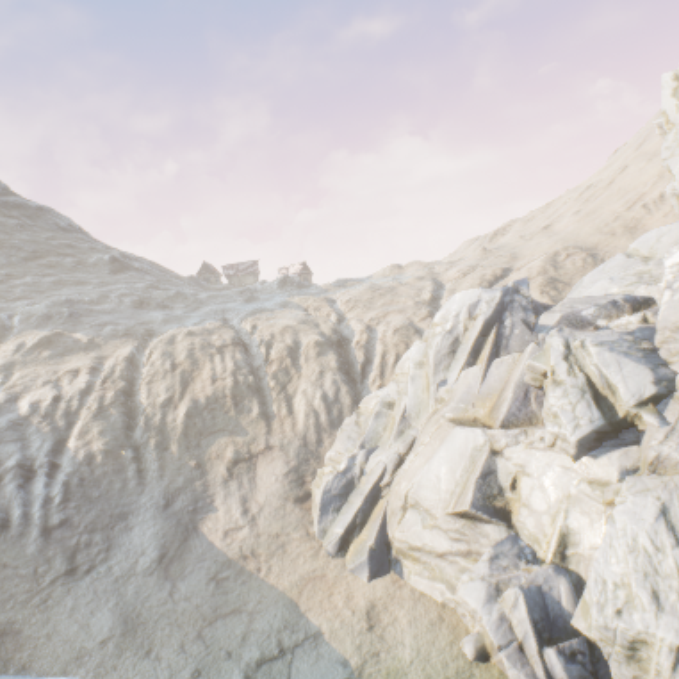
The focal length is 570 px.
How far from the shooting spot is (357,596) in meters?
25.4

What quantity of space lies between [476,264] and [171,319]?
32.6 m

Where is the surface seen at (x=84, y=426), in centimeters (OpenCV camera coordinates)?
(-1678, 559, 3695)

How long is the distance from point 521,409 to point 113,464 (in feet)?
75.0

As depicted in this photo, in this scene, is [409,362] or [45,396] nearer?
[409,362]

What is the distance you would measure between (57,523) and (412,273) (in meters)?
48.2

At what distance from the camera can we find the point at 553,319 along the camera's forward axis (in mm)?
29781

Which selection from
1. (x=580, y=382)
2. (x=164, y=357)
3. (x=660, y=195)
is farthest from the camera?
(x=660, y=195)

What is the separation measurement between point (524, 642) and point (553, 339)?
11.8 meters

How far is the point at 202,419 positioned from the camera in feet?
126

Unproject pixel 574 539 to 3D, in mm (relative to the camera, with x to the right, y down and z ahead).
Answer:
(8042, 6730, 22574)

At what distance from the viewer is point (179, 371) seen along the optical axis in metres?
44.0

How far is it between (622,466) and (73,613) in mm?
22769

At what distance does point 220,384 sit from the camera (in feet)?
138

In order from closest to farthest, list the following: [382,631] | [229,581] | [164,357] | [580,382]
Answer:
[382,631] → [580,382] → [229,581] → [164,357]

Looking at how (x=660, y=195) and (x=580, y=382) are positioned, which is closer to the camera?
(x=580, y=382)

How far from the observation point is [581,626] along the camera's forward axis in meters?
20.2

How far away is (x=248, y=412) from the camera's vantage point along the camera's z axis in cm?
3939

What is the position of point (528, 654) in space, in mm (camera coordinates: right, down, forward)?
(5703, 9614, 20583)

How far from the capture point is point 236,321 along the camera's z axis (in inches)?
2268

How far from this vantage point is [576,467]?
24005 mm

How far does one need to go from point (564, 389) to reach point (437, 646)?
1077cm

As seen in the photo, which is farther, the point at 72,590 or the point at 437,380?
the point at 437,380
